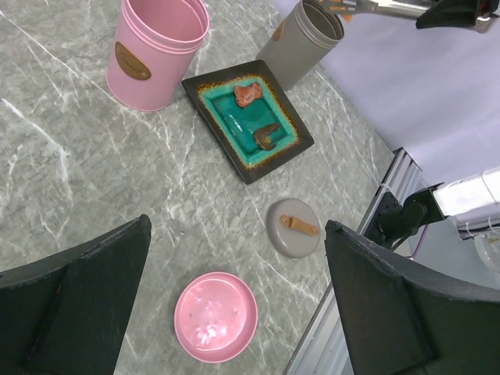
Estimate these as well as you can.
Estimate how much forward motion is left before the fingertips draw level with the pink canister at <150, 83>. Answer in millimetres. 298 millimetres
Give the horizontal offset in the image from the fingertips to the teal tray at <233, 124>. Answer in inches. 1.1 inches to the left
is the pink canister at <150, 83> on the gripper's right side no
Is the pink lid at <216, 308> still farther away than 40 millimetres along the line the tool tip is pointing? yes
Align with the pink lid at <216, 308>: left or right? left
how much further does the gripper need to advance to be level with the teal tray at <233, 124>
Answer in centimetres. 35.8 centimetres
